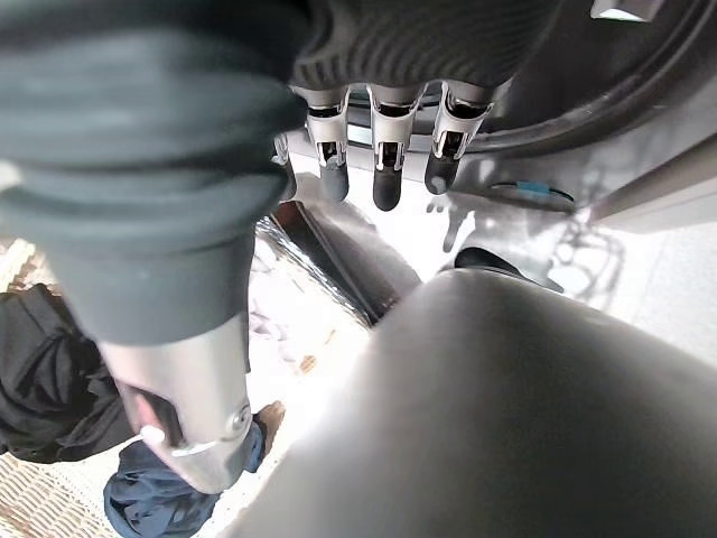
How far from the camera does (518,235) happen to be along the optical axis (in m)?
0.597

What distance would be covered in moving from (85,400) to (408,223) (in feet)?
1.719

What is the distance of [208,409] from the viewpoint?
0.232ft

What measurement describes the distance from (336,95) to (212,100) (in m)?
0.101

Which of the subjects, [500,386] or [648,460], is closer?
[648,460]

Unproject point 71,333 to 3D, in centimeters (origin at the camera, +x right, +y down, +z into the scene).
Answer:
(-27.3, 4.8, 35.8)

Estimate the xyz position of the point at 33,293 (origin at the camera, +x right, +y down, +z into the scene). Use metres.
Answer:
(-0.305, 0.007, 0.350)

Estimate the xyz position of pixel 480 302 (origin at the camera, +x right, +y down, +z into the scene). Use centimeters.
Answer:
(5.7, 0.7, 14.6)

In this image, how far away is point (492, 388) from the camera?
0.102 m

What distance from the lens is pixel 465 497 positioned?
0.248ft

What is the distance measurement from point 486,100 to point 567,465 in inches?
4.20

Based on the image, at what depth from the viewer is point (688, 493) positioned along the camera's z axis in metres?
0.066

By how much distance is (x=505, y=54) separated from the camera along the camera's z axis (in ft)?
0.247

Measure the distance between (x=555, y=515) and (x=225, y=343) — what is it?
0.070 m

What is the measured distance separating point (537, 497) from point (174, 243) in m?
0.082

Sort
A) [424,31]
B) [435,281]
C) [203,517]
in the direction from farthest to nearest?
1. [203,517]
2. [435,281]
3. [424,31]

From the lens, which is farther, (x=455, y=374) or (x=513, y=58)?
(x=455, y=374)

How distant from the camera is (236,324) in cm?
6.7

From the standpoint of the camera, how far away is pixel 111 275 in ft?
0.174

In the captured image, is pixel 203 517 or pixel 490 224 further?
pixel 490 224

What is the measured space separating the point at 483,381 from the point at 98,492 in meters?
0.523

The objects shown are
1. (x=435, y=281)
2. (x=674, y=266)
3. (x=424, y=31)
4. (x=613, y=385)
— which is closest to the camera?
(x=424, y=31)

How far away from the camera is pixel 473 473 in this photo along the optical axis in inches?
3.17
